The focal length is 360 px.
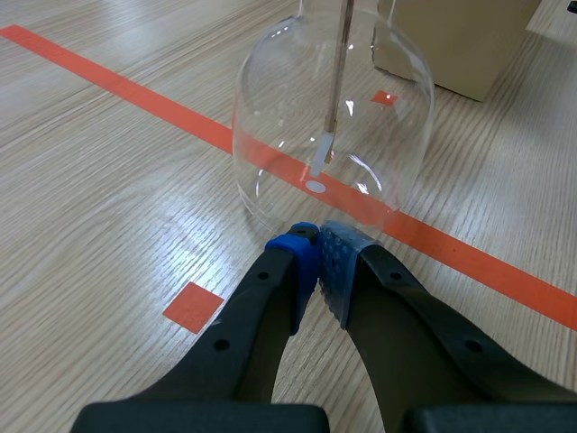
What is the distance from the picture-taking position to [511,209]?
0.694ft

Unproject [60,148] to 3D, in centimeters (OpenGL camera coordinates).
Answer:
(-14.7, 4.8, -22.4)

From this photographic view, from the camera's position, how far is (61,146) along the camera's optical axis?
226 millimetres

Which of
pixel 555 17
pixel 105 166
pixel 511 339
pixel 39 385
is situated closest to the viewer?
pixel 39 385

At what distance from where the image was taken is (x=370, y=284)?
0.364ft

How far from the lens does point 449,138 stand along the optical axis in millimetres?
251

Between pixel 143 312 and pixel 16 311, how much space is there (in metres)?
0.057

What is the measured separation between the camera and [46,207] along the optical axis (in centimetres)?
19.5

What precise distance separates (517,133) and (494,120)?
0.063ft

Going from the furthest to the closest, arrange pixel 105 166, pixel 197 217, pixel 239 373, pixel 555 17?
pixel 555 17
pixel 105 166
pixel 197 217
pixel 239 373

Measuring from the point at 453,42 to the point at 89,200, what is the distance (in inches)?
10.79

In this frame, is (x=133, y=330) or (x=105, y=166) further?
(x=105, y=166)

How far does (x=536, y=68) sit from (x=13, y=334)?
43.1 centimetres

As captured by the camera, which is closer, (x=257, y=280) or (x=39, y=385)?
(x=257, y=280)

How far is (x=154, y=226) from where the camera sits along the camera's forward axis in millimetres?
191

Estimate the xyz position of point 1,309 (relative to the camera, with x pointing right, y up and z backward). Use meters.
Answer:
(-0.131, -0.039, -0.158)

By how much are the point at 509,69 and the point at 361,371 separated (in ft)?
1.031

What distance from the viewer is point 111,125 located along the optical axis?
0.240m

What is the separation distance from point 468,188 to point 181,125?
193mm

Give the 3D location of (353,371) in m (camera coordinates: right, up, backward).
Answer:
(0.026, -0.062, -0.149)

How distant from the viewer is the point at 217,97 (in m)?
0.267

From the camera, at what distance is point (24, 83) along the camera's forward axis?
26.6 centimetres

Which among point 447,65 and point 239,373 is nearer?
point 239,373
